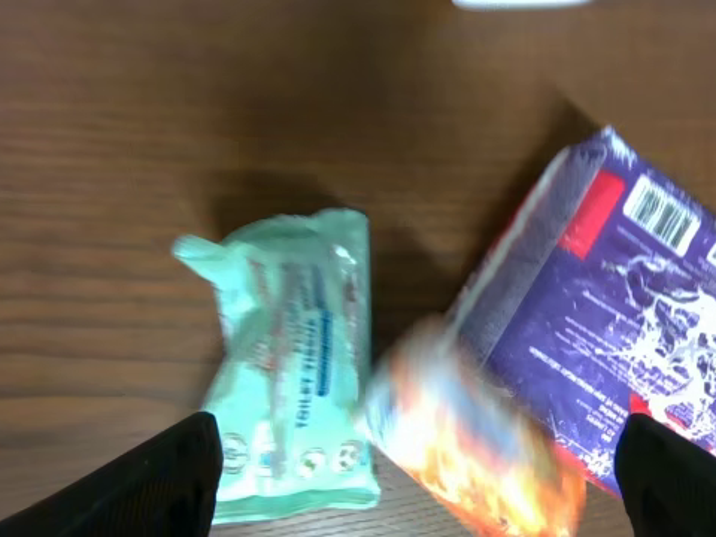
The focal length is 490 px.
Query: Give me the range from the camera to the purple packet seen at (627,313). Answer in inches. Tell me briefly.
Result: The z-distance from the camera to the purple packet seen at (627,313) is 7.2 in.
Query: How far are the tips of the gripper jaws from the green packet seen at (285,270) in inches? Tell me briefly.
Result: The green packet seen at (285,270) lies roughly 3.7 in from the fingertips.
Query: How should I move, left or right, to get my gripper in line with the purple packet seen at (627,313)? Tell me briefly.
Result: Measured against the claw, the purple packet seen at (627,313) lies right.
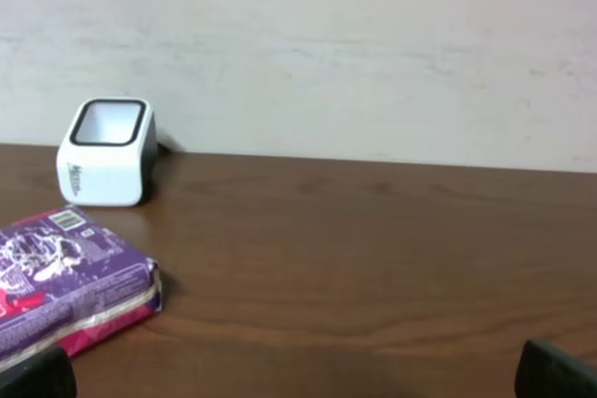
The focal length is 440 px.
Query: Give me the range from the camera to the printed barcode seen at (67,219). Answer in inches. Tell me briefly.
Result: The z-distance from the camera to the printed barcode seen at (67,219) is 13.9 in.
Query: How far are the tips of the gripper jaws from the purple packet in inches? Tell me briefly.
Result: The purple packet lies roughly 9.6 in from the fingertips.
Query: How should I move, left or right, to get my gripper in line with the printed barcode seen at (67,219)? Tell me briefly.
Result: Measured against the claw, the printed barcode seen at (67,219) lies left.
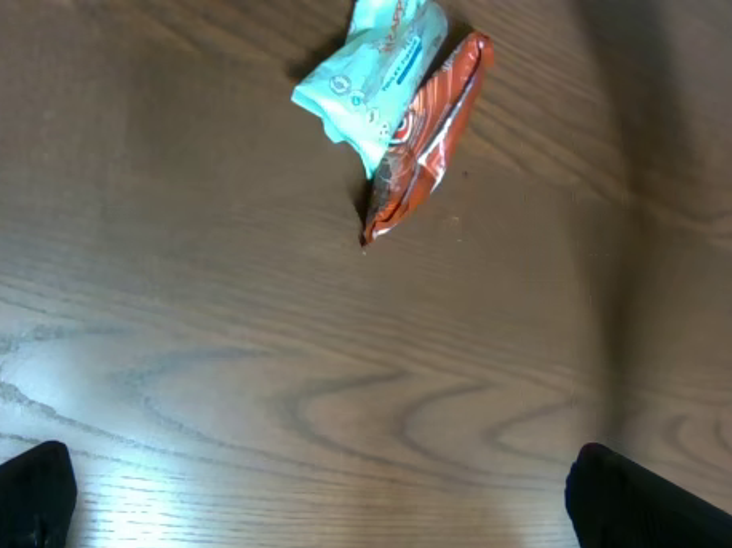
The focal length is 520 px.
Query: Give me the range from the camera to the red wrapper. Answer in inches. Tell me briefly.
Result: The z-distance from the camera to the red wrapper is 14.4 in.
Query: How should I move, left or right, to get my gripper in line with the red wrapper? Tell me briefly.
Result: Measured against the claw, the red wrapper lies right.
